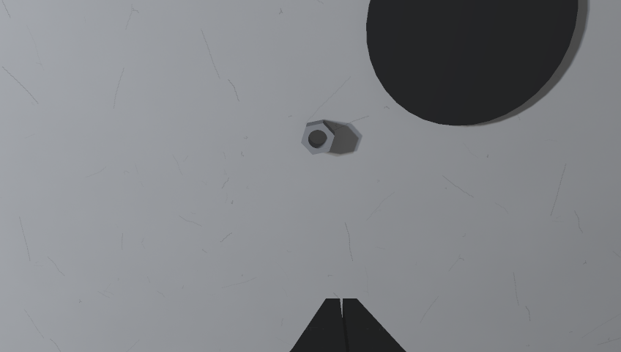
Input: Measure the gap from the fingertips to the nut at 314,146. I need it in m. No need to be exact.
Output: Measured from the fingertips, the nut at 314,146 is 0.10 meters away.
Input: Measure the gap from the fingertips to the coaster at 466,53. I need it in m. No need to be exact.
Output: Measured from the fingertips, the coaster at 466,53 is 0.14 meters away.
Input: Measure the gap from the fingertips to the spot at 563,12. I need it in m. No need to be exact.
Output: Measured from the fingertips, the spot at 563,12 is 0.17 meters away.
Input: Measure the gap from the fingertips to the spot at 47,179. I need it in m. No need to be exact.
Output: Measured from the fingertips, the spot at 47,179 is 0.20 meters away.
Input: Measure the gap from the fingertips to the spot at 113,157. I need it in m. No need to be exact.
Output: Measured from the fingertips, the spot at 113,157 is 0.17 meters away.
